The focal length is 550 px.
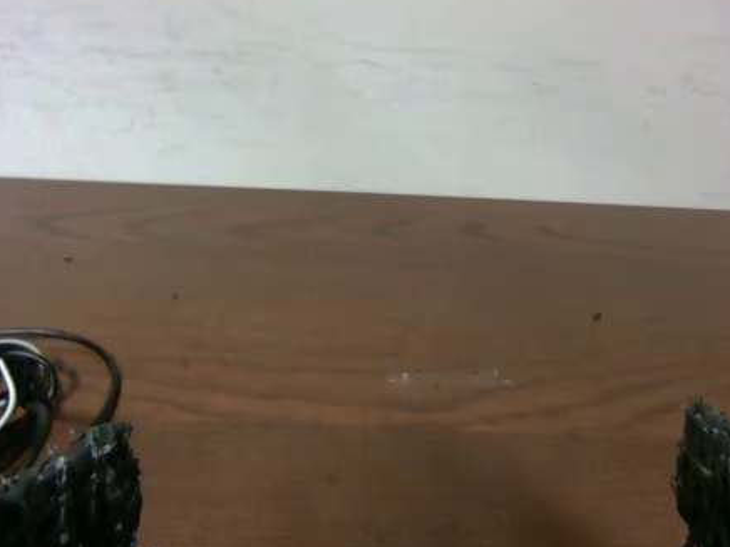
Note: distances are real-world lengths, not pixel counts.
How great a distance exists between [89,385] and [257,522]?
0.498 ft

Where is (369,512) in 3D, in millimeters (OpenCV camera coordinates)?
(3, 119, 270)

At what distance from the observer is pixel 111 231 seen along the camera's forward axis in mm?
518

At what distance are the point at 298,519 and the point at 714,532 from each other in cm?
22.4

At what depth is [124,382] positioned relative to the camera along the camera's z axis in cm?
34.8

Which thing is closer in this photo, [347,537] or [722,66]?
[347,537]

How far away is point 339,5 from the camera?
51.2cm

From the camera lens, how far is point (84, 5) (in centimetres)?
52.6

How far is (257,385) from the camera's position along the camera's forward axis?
0.346m

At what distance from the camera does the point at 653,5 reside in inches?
19.47

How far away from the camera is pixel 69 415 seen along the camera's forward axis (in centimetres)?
32.3

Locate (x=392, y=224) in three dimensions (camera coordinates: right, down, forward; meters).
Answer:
(0.028, -0.048, 0.538)

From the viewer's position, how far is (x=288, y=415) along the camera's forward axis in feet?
1.064

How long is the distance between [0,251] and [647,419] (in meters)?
0.526

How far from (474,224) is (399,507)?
331 millimetres

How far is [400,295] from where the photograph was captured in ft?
1.421

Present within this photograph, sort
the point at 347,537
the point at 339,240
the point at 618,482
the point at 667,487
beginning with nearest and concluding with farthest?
the point at 667,487, the point at 347,537, the point at 618,482, the point at 339,240

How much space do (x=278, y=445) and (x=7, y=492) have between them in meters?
0.241

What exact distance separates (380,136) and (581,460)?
1.265 feet

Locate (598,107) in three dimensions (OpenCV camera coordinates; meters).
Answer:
(0.239, -0.170, 0.542)

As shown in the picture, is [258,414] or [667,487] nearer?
[667,487]

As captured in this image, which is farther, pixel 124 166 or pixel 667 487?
pixel 124 166

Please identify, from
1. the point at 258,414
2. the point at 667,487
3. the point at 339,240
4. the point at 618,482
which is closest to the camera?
the point at 667,487
